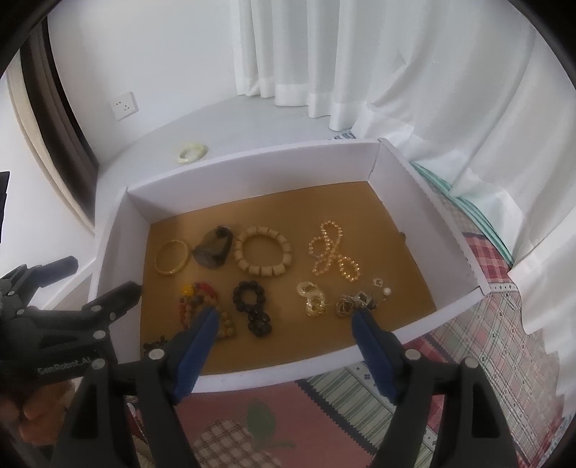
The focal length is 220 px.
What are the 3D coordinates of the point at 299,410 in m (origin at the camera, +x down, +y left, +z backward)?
(0.193, -0.018, -0.211)

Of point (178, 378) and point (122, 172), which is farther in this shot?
point (122, 172)

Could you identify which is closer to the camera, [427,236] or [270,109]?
[427,236]

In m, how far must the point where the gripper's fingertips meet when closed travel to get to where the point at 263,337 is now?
0.15

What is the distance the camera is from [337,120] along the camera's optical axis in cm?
51.9

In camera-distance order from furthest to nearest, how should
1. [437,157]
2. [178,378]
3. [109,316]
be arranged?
[437,157], [109,316], [178,378]

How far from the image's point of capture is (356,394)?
0.714 feet

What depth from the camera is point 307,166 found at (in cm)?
35.8

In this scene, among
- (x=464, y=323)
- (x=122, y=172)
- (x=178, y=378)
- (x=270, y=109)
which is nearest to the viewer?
(x=178, y=378)

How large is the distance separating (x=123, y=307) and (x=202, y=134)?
0.62m

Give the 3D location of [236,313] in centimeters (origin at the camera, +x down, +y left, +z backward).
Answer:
(8.6, 6.4, -28.0)

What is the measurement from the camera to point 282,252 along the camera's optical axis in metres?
0.33

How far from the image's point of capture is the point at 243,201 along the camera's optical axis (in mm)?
388

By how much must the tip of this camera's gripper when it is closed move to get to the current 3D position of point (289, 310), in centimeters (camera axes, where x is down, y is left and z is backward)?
(4.4, -0.5, -15.2)

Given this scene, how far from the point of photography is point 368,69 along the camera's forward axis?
373 millimetres

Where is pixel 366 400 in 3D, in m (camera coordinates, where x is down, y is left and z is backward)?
(0.188, -0.101, -0.211)

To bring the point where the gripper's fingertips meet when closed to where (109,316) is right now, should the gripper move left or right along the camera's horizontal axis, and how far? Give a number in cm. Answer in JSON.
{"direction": "left", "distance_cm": 10.7}

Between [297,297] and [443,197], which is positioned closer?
[297,297]

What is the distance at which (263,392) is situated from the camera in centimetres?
22.6

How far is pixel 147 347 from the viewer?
0.24 meters

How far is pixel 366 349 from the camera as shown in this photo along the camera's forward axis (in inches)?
3.50

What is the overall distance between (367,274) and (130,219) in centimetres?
39.0

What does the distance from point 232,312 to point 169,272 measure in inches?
4.87

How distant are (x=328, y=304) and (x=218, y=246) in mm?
186

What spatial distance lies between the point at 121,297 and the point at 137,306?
20.6 centimetres

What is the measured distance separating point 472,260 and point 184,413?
1.351 feet

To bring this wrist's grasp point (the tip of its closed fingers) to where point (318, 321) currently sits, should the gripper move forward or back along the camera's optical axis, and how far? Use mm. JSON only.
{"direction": "forward", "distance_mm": 142}
